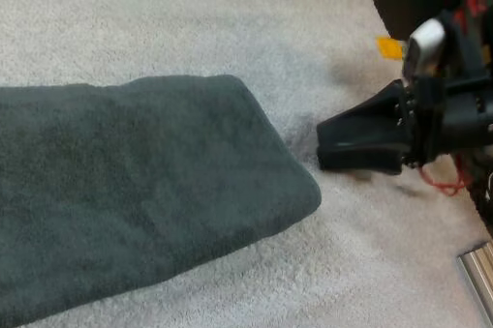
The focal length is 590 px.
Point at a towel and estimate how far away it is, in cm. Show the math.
Location: (84, 193)
Edges: (77, 85), (140, 286)
Apparent size = √((140 - 77)² + (286 - 85)²) = 211 px
Real size ≈ 14.9 cm
Depth = focal length × real size / apparent size = 590 × 14.9 / 211 = 41.7 cm
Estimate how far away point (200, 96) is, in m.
0.468
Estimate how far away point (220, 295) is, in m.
0.412
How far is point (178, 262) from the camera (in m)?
0.400
